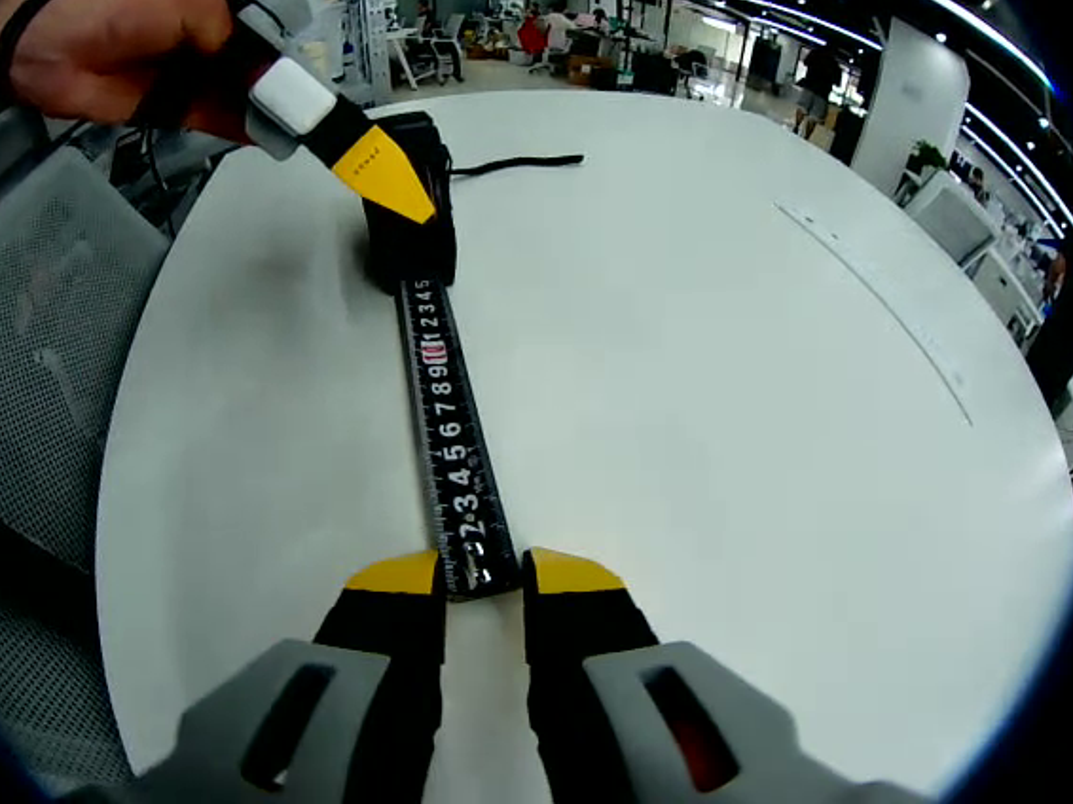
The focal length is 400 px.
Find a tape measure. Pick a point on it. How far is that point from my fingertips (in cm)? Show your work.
Where the fingertips would meet: at (502, 545), depth ≈ 12.5 cm
Tape measure: at (480, 566), depth ≈ 10.7 cm
Forward = object depth - fingertip depth = 10.7 - 12.5 = -1.8 cm
Right of the fingertips ≈ -0.7 cm
Down from the fingertips ≈ -0.2 cm
Distance = sqrt(forward^2 + right^2 + down^2) = sqrt((-1.8)^2 + (-0.7)^2 + (-0.2)^2) = 1.9 cm
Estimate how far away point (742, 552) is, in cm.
11.9
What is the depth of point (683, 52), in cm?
340.7
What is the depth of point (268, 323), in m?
0.199
